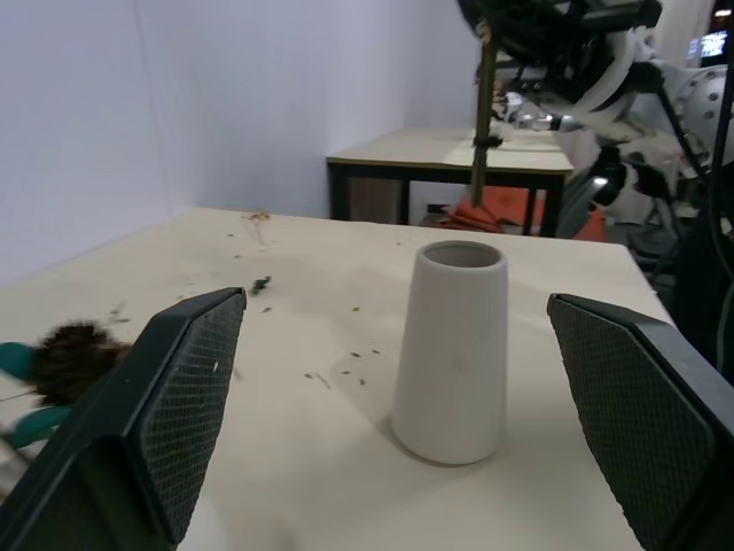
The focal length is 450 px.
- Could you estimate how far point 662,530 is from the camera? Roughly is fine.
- The distance between the lens and point 662,530 is 65 millimeters.
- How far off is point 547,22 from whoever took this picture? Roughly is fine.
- Judging by eye, point 547,22 is 268 millimeters from the camera.
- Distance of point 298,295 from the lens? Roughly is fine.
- Point 298,295 sits 525 millimeters from the camera.
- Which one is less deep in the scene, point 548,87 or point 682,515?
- Point 548,87 and point 682,515 differ in depth, and the closer of them is point 682,515.
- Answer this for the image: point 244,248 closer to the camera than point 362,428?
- No
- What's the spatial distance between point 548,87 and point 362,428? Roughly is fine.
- From point 548,87 to point 362,428 it is 266 millimeters.
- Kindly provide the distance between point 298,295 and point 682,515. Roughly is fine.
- The estimated distance from point 682,515 to point 298,295 is 479 millimeters.
